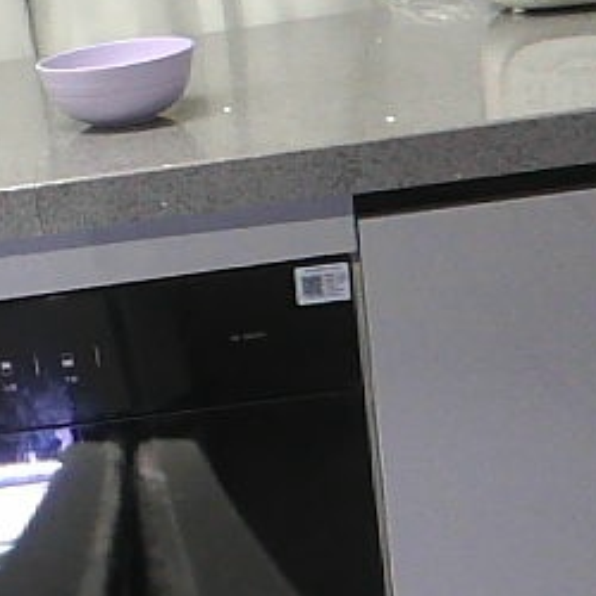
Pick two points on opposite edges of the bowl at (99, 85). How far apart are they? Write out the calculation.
Actual span ≈ 11.6 cm
Endpoints: (47, 93), (189, 73)
Span in pixels = √((189 - 47)² + (93 - 73)²) = 143 px
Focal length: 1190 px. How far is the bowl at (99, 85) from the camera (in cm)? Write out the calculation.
Distance from the camera = focal length · actual span / span in pixels = 1190 · 11.6 / 143 = 96.5 cm
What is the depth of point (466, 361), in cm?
89.2
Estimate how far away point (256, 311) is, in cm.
88.7
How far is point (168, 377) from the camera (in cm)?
90.5
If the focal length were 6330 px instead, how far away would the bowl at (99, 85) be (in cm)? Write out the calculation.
Distance from the camera = focal length · actual span / span in pixels = 6330 · 11.6 / 143 = 513.5 cm
